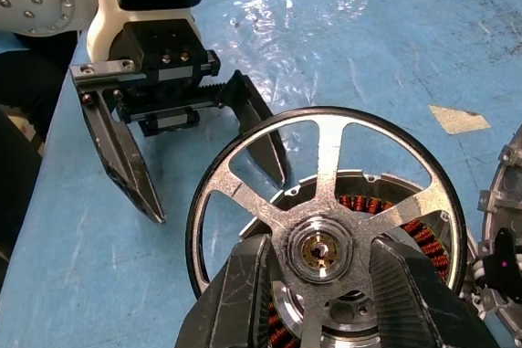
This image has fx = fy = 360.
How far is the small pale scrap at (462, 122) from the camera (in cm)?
19.0
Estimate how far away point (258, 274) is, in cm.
7.7
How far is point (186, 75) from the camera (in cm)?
19.0
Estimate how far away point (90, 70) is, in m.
0.170
